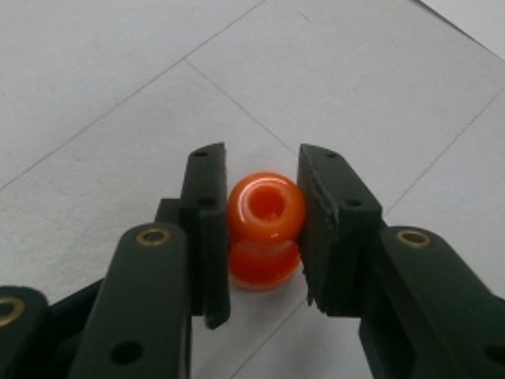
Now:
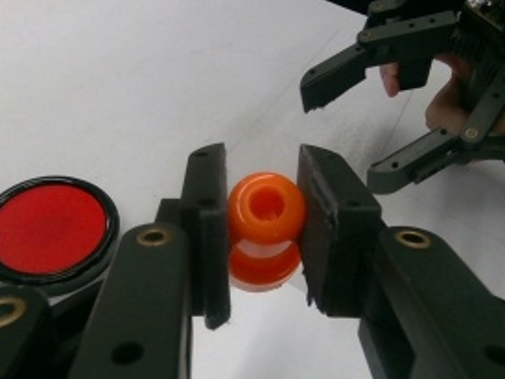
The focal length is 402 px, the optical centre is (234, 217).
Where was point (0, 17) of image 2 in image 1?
out of view
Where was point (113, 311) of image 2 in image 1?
on the gripper
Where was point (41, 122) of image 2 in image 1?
out of view
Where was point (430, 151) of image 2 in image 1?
moved
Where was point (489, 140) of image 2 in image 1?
moved
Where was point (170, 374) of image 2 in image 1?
on the gripper
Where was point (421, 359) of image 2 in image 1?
on the gripper
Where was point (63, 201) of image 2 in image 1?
out of view
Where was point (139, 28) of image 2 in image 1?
out of view
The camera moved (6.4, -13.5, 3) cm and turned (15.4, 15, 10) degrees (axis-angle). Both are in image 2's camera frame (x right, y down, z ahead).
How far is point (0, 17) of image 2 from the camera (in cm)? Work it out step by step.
Match in image 1: out of view, so can't triangulate
Estimated depth ≈ 32.9 cm
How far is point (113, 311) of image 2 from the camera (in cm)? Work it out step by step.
Match in image 1: it moves with the camera, so can't triangulate
Estimated depth ≈ 5.9 cm
